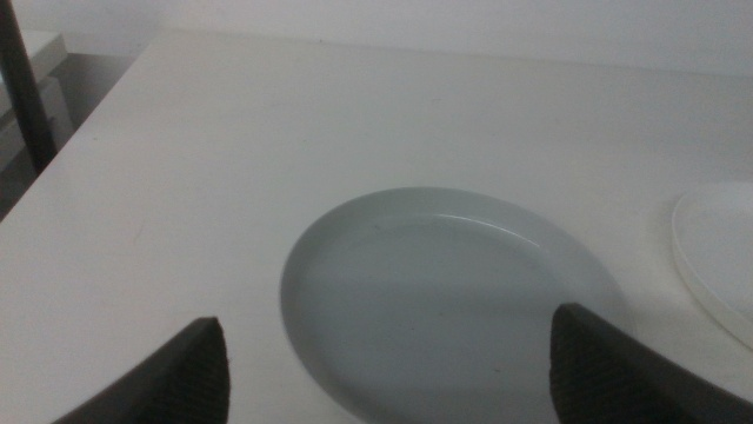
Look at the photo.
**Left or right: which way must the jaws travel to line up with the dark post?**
Left

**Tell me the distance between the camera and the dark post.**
~14.8 in

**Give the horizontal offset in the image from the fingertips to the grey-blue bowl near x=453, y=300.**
1.5 in right

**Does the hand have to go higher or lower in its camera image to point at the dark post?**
Up

